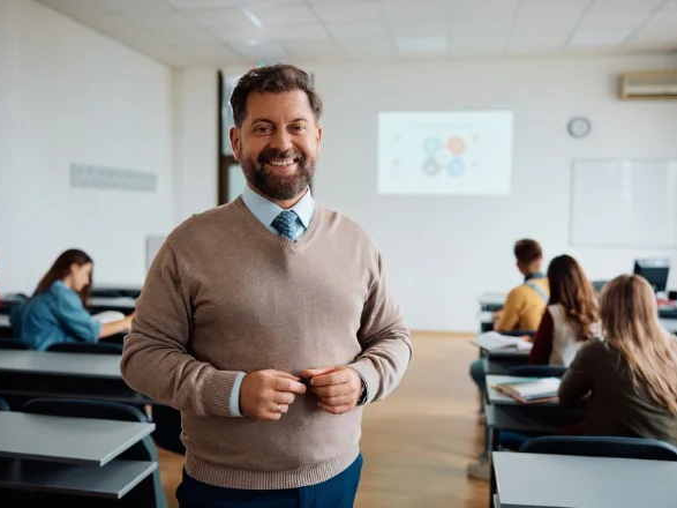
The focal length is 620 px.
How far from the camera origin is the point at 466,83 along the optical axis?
7436 mm

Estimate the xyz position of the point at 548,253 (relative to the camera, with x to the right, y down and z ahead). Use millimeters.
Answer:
(2475, -7, 7361)

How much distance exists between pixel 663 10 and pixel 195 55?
5.00 m

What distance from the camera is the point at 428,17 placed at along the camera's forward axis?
230 inches

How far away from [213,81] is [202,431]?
24.3 feet

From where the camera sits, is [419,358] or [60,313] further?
[419,358]

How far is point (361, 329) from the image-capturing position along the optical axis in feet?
4.41

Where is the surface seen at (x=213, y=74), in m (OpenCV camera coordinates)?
(-1.60, -2.30, 8.01)

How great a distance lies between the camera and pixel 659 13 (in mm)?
5638

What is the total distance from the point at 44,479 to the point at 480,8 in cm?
508

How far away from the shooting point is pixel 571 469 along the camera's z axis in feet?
5.69

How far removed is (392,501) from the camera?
10.2ft

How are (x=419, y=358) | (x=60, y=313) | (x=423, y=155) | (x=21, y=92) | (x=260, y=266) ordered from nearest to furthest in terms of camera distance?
(x=260, y=266), (x=60, y=313), (x=21, y=92), (x=419, y=358), (x=423, y=155)

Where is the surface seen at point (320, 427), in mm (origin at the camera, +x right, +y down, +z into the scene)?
(-35, 333, 1196)

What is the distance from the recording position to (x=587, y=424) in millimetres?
2308

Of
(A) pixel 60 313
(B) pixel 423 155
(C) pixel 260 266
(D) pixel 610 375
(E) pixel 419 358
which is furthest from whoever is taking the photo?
(B) pixel 423 155

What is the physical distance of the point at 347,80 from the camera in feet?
25.2

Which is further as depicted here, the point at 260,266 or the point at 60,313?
the point at 60,313

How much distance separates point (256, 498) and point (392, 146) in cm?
679

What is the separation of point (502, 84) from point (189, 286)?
689 cm

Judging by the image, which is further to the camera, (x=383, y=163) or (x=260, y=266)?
(x=383, y=163)

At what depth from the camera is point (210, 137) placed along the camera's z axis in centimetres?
807

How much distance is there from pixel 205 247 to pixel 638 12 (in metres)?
5.73
